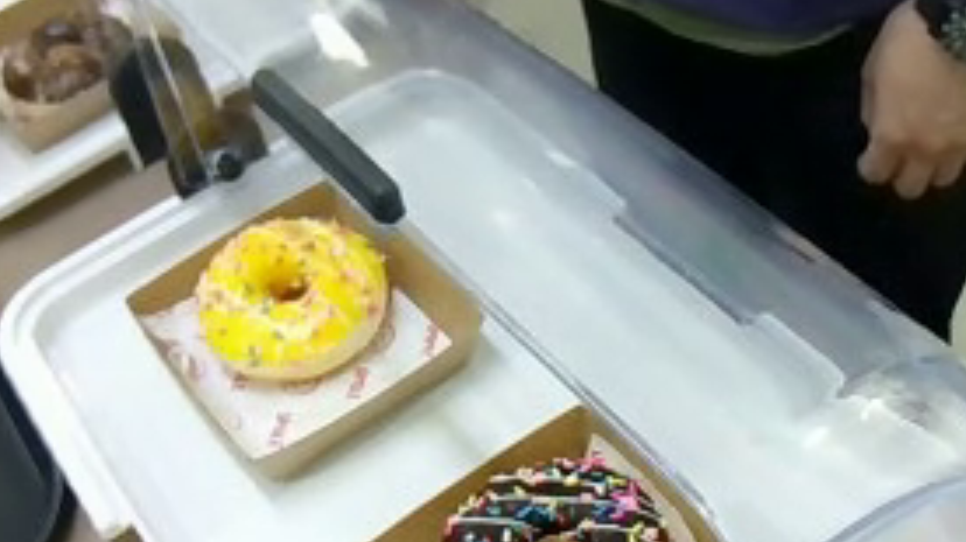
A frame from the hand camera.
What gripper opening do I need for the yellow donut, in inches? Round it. 4 inches.
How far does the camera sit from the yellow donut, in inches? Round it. 25 inches.
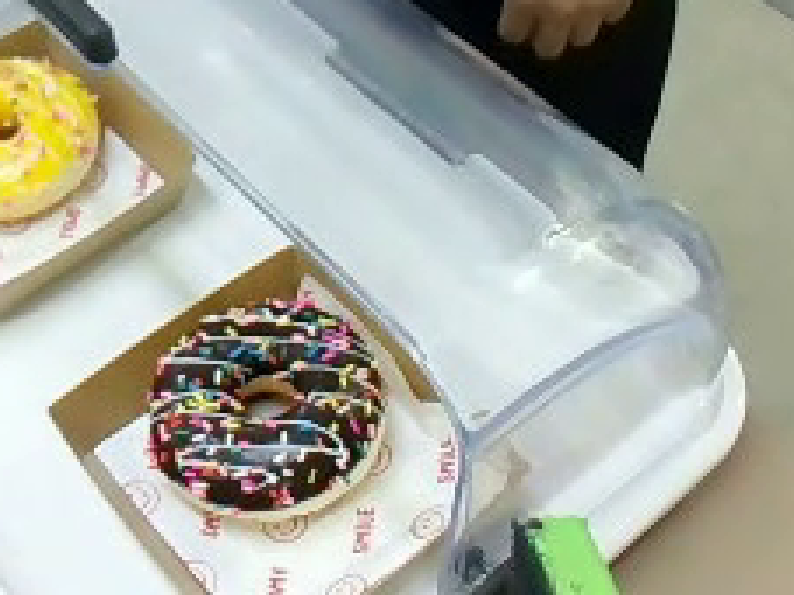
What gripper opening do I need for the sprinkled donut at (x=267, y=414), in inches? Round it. 4 inches.
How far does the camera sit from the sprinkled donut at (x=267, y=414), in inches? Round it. 19 inches.
